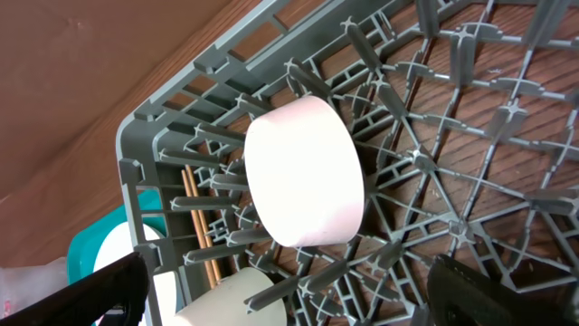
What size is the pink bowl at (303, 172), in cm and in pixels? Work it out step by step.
Physical size ≈ 10.4 cm
Edges: (286, 105), (321, 244)
Size in the image = √((321 - 286)² + (244 - 105)²) = 143 px
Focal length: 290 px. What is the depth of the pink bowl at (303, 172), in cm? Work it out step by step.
Distance = focal length × physical size / size in the image = 290 × 10.4 / 143 = 21.1 cm
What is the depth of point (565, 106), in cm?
20.7
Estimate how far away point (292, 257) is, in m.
0.305
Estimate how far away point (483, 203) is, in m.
0.223
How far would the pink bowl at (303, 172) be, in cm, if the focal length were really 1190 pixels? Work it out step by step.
Distance = focal length × physical size / size in the image = 1190 × 10.4 / 143 = 86.5 cm
